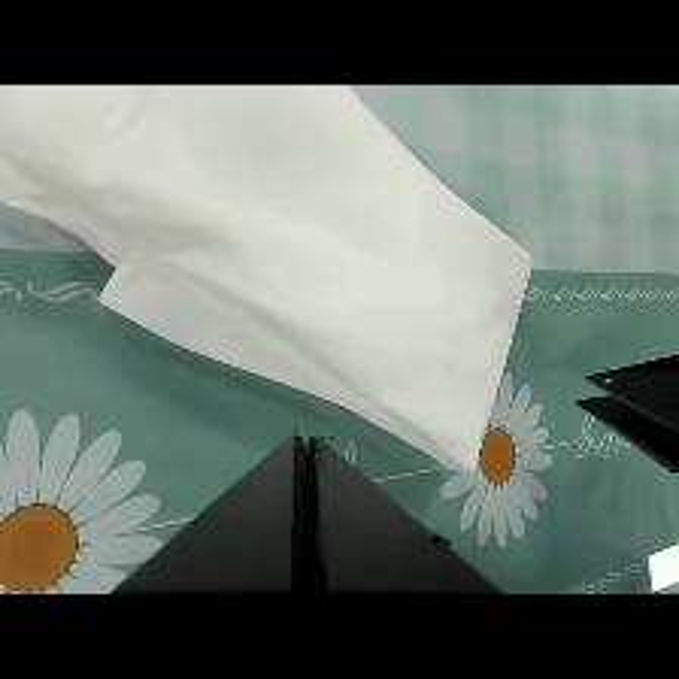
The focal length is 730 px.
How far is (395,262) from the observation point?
1.507ft

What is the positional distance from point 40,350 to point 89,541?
90mm

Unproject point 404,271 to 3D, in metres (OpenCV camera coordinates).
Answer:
(0.056, -0.051, 0.464)

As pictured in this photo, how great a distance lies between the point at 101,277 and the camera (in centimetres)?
34.5

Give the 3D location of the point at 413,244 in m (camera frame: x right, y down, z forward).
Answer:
(0.063, -0.069, 0.470)

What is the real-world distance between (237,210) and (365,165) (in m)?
0.100

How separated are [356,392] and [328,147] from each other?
0.147 metres

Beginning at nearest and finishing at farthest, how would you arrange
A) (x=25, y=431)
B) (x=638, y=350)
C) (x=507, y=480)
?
(x=25, y=431) → (x=507, y=480) → (x=638, y=350)

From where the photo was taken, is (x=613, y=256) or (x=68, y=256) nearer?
(x=68, y=256)

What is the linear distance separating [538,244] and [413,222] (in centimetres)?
13.0

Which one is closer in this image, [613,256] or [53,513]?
[53,513]

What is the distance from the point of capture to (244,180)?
396 millimetres

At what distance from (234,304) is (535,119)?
30.8 centimetres

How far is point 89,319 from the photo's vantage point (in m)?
0.340

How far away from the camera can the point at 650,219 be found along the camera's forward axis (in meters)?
0.647

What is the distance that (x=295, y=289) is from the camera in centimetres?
41.2

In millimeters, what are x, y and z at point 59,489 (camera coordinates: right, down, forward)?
(-115, 62, 326)

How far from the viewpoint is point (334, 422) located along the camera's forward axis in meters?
0.422

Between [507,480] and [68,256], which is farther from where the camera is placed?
[507,480]

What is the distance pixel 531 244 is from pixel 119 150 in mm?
320

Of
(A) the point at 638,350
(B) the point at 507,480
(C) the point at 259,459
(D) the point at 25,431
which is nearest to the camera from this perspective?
(D) the point at 25,431

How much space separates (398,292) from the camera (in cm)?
45.9

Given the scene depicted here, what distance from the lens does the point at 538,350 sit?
1.773 ft
